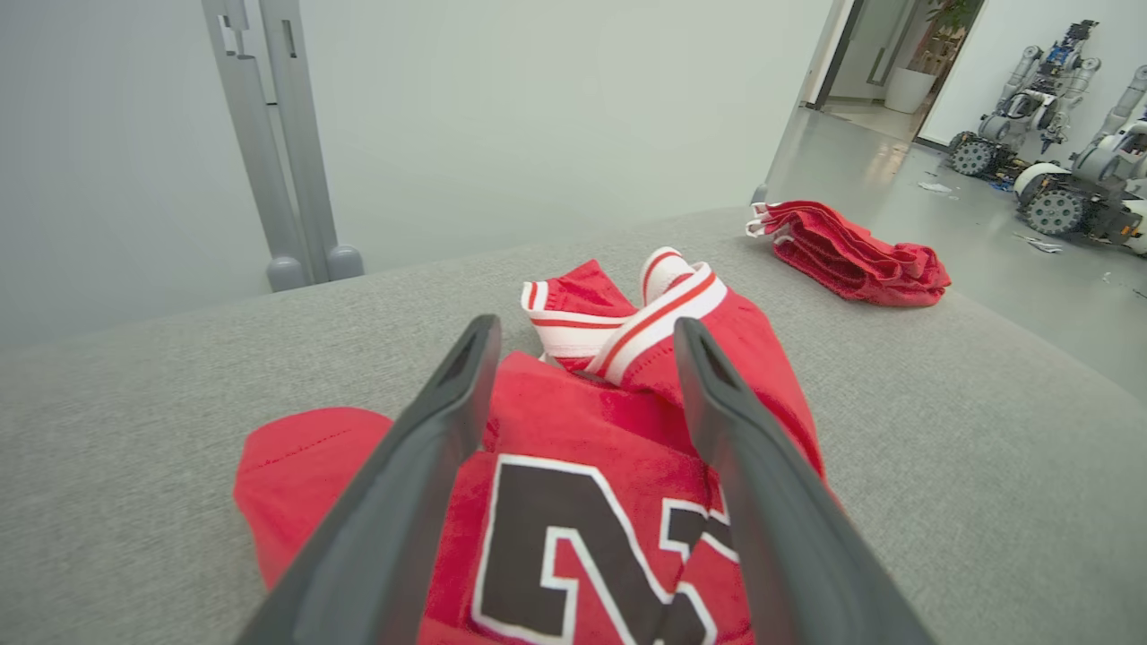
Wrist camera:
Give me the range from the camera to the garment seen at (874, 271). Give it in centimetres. 35.2 cm.
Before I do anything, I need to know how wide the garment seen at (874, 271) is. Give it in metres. 0.058 m.
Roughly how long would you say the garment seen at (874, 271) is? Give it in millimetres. 189 mm.
